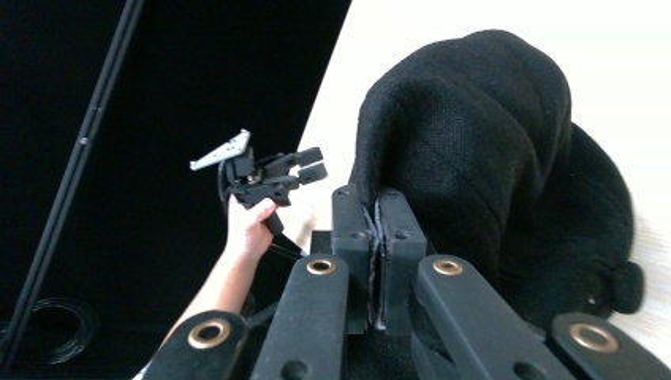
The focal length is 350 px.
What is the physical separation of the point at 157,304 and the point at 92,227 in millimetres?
375

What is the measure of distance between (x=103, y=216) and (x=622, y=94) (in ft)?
4.350

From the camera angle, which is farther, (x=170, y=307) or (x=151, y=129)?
(x=170, y=307)

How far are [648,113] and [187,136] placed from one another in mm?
1224

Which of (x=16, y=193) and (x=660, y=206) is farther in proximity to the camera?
(x=16, y=193)

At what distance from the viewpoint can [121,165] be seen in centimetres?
112.3

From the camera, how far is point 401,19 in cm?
52.8

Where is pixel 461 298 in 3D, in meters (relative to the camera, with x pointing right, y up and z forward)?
(0.023, -0.020, 0.064)

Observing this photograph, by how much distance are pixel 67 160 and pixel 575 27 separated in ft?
4.150

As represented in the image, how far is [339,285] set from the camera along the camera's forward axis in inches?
2.68

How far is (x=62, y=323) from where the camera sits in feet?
3.800

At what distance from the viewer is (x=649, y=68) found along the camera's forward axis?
0.783 ft

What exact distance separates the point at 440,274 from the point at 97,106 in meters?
1.244

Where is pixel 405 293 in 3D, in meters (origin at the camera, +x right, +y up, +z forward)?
(0.017, -0.025, 0.084)

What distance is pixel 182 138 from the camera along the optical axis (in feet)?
3.933

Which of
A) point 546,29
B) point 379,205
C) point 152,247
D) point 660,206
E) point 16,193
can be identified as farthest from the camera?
point 152,247

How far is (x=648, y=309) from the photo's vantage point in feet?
0.674

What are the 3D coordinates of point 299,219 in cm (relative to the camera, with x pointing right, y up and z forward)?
(-6.7, -5.6, 65.6)

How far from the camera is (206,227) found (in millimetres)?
1306

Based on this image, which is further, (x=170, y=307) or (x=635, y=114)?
(x=170, y=307)

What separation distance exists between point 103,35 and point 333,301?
4.175 ft

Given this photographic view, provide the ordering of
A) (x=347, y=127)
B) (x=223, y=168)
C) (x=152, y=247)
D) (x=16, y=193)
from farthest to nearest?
(x=152, y=247)
(x=16, y=193)
(x=347, y=127)
(x=223, y=168)

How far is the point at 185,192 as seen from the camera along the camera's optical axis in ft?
4.079
